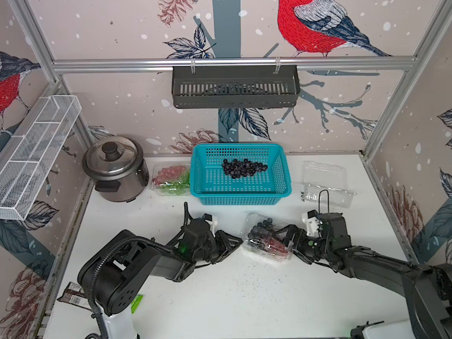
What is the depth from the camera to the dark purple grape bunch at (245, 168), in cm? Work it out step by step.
Opposite edges: (223, 168), (267, 168)
True size ≈ 18.0 cm
Size in the image = 267 − 223 = 44 px
Focal length ≈ 290 px
Depth = focal length × true size / size in the image = 290 × 18.0 / 44 = 118.6 cm
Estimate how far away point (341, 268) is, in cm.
68.3
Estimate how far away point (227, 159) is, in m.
1.168
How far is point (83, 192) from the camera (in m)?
1.188
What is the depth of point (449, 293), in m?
0.488
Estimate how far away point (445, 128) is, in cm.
81.0
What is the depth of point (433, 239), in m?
0.883
